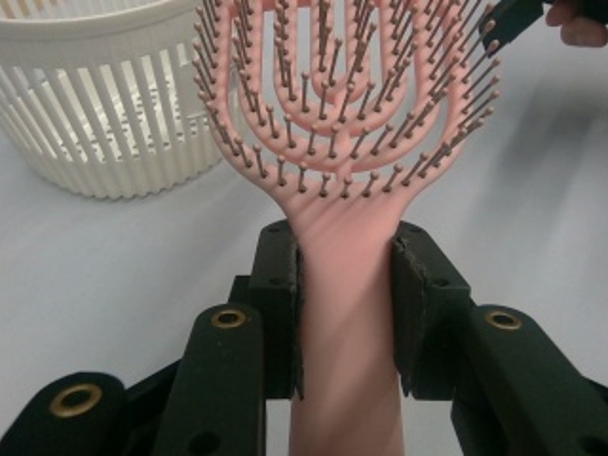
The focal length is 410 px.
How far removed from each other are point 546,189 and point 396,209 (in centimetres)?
21.3

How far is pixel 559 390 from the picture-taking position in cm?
5.4

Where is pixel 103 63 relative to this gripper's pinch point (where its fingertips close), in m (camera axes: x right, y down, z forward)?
(-0.088, -0.072, 0.047)

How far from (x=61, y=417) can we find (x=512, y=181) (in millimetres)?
267

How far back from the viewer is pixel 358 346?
8.7cm

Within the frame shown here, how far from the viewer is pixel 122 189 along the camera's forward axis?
0.217 m

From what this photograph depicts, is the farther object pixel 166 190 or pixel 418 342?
pixel 166 190

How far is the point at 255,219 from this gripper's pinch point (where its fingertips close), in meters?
0.119

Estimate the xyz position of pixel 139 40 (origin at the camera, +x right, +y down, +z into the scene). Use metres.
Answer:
(-0.064, -0.072, 0.159)

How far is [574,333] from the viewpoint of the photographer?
7.77 inches

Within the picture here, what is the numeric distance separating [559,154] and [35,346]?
0.321 metres

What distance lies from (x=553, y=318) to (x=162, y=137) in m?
0.212

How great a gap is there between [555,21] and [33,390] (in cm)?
32.8

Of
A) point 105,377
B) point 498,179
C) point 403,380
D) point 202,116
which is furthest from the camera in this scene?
point 498,179

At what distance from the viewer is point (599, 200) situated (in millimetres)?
253

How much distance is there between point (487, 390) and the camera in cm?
6.1

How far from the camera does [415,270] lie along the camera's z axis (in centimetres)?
7.9

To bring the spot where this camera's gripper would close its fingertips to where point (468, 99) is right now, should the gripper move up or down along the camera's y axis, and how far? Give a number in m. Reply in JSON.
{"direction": "up", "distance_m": 0.035}

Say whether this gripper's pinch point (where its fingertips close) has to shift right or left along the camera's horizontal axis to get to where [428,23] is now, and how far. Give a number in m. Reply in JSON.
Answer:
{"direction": "right", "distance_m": 0.017}

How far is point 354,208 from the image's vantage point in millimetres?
87

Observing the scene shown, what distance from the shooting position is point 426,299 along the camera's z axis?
7.4 cm

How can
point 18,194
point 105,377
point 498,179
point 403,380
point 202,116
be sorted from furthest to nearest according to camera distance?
1. point 498,179
2. point 18,194
3. point 202,116
4. point 403,380
5. point 105,377

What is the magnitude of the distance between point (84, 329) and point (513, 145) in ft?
0.913

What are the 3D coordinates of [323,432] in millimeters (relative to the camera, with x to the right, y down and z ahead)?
(4, 43, 86)

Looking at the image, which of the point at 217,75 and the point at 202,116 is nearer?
the point at 217,75

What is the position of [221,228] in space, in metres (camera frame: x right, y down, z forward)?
(-0.044, 0.000, 0.221)

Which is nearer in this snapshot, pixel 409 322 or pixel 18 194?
pixel 409 322
